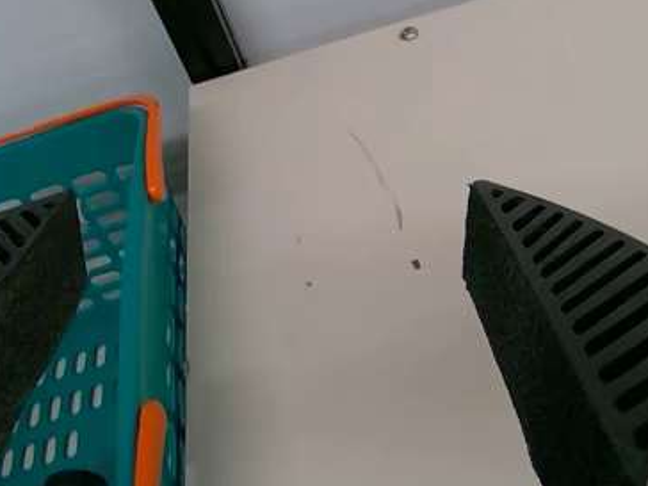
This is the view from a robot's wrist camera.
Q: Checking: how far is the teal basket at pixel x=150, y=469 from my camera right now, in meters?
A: 0.26 m
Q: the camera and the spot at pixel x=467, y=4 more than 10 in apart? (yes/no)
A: yes
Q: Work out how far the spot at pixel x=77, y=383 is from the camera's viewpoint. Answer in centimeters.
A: 44 cm
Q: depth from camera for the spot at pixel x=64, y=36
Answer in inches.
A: 22 in
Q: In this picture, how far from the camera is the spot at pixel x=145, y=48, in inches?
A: 23 in
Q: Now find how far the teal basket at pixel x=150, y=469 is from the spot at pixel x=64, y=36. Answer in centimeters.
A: 42 cm
